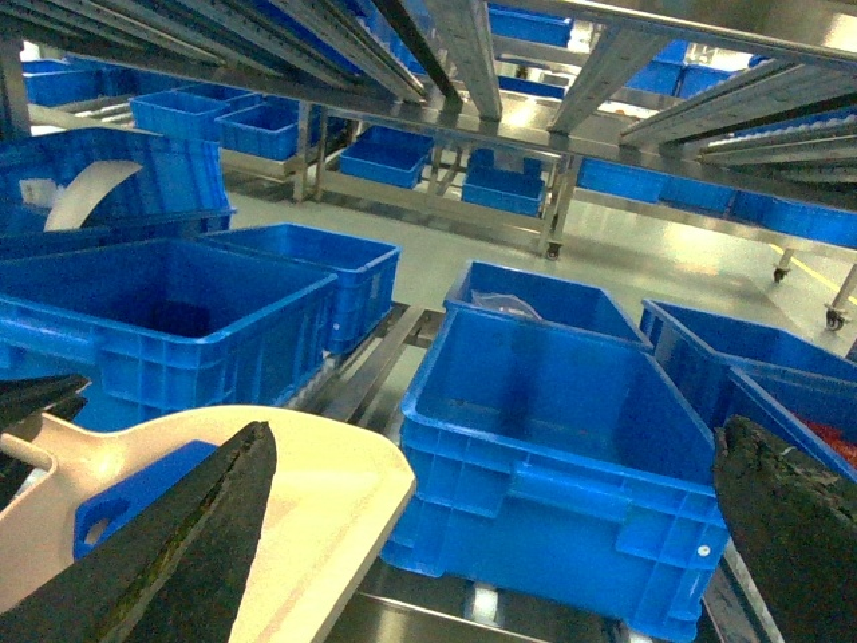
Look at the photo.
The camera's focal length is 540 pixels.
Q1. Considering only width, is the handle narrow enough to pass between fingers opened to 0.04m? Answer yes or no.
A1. Yes.

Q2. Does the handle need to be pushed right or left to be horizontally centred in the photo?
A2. Left.

